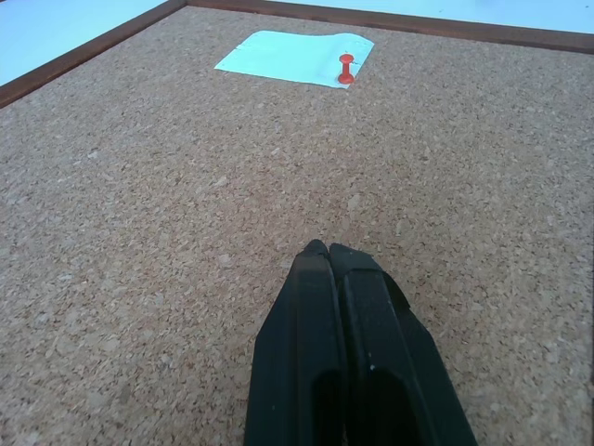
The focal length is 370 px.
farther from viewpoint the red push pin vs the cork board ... red push pin
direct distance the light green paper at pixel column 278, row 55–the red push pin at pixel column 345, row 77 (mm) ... 47
